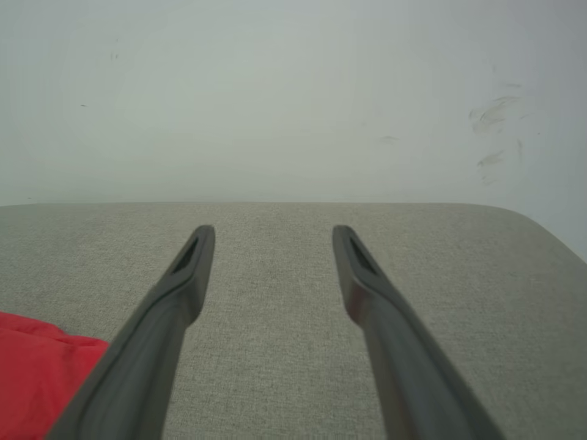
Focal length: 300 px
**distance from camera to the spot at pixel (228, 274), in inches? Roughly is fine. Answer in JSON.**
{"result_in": 14}

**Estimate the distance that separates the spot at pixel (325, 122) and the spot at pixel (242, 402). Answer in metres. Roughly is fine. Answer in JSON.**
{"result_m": 0.52}

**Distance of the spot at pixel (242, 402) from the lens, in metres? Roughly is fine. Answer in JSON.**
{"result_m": 0.23}

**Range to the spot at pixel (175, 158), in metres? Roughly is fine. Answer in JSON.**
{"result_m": 0.66}

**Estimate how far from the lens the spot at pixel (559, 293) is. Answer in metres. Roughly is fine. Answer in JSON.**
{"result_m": 0.33}

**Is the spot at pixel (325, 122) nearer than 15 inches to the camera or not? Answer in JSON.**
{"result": false}

